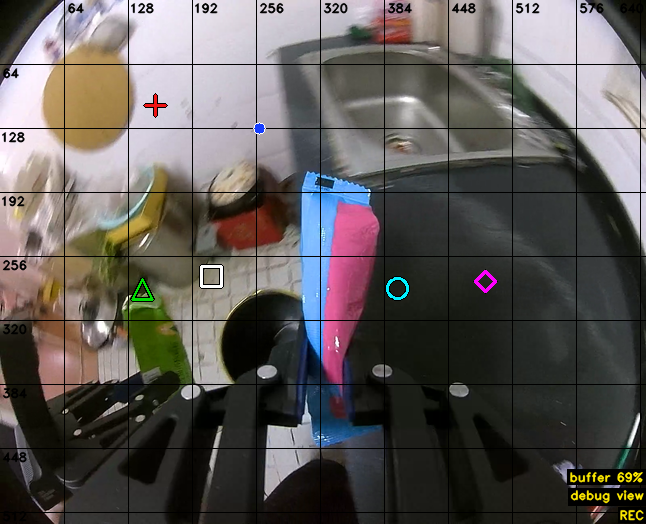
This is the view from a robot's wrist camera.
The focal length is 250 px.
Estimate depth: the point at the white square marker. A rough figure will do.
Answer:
1111 mm
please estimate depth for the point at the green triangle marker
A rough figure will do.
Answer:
1121 mm
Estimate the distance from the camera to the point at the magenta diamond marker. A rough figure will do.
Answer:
207 mm
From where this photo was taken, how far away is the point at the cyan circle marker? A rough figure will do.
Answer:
218 mm
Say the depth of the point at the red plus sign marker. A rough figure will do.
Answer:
608 mm
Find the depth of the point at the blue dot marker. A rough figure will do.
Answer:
844 mm
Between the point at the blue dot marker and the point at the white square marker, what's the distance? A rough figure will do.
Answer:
704 mm
